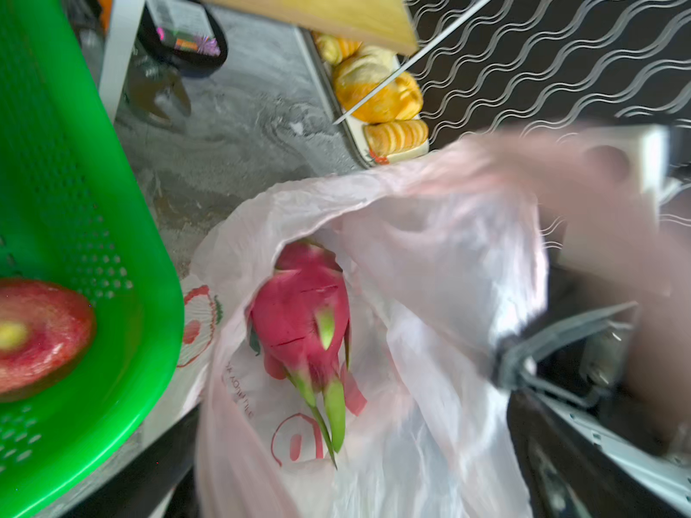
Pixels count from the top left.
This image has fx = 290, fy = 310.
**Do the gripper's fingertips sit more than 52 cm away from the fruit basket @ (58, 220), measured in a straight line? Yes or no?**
no

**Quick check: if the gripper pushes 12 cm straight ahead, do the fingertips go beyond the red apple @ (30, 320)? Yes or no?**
yes

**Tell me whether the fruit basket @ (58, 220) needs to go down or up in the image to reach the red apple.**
down

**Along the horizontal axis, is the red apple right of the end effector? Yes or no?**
no

